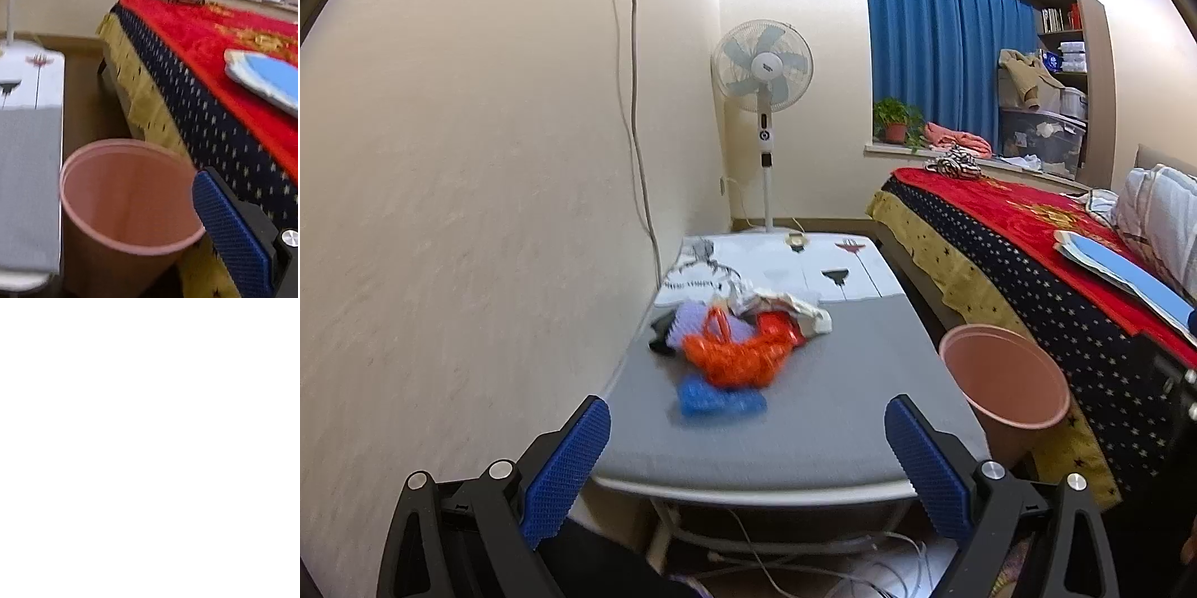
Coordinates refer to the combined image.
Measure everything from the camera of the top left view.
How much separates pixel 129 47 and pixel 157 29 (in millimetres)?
199

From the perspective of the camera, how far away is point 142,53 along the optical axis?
880mm

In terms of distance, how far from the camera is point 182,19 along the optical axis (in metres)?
0.908

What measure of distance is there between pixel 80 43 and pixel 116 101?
0.626 m

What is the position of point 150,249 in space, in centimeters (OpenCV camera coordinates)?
(0.7, 13.0, 39.8)

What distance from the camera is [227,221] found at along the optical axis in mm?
97

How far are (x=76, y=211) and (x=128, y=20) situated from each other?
74.6 centimetres

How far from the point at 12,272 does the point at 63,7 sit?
5.599 ft

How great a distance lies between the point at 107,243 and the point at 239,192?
194mm

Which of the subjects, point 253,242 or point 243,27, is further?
point 243,27

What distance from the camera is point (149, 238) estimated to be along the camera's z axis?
650mm

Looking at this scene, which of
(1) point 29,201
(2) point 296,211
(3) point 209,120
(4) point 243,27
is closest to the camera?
(2) point 296,211

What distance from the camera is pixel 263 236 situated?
0.085m

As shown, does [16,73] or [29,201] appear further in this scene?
[16,73]

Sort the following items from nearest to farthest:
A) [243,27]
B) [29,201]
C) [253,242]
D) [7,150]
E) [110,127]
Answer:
[253,242] → [29,201] → [7,150] → [243,27] → [110,127]

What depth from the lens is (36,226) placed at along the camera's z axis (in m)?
0.366

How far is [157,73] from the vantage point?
749 mm

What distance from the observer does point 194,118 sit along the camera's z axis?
57.4 centimetres

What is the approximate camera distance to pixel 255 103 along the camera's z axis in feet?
1.635

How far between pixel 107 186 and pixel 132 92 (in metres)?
0.415

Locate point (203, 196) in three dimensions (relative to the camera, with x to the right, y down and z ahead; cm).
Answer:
(2.0, 1.8, 11.5)

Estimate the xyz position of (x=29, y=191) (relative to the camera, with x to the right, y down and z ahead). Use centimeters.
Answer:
(-16.1, 6.2, 41.3)

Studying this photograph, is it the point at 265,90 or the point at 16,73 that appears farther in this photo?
the point at 16,73
